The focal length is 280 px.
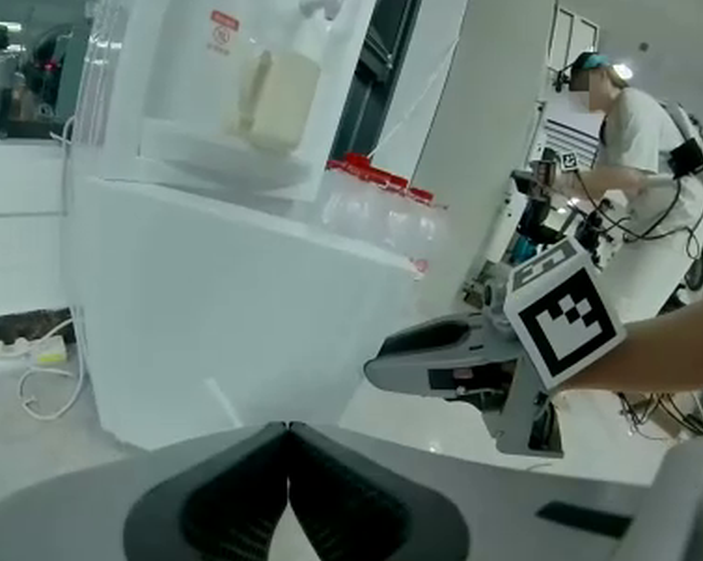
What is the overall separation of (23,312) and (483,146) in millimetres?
1614

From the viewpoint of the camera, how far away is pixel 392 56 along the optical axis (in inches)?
49.65

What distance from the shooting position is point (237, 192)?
0.973 feet

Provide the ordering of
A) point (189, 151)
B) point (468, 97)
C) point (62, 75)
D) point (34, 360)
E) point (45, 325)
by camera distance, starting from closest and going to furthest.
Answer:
point (189, 151) < point (34, 360) < point (45, 325) < point (62, 75) < point (468, 97)

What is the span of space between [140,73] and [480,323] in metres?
0.358

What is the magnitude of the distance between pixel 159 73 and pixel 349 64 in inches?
10.47

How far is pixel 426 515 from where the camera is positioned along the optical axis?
0.054 meters

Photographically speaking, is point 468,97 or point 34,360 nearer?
point 34,360

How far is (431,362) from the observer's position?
22.0 centimetres

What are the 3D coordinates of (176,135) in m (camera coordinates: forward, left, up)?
(0.193, 0.144, 0.127)

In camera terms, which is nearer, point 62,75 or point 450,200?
point 62,75

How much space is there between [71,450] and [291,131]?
0.529 m

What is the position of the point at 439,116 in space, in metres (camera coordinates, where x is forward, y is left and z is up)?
(1.252, -0.442, 0.768)

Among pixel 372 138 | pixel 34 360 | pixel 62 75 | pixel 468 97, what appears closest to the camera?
pixel 34 360

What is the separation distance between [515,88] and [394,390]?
1.435 m

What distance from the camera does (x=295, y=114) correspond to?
24.4 centimetres

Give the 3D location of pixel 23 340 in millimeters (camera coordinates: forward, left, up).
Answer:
(294, 588, -115)

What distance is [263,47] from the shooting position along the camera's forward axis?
258mm

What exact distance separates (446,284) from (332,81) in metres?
1.128

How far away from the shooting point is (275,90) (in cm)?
21.8

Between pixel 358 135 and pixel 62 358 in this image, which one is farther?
pixel 358 135

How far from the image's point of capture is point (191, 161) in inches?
8.71

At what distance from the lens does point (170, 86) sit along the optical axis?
0.645 ft
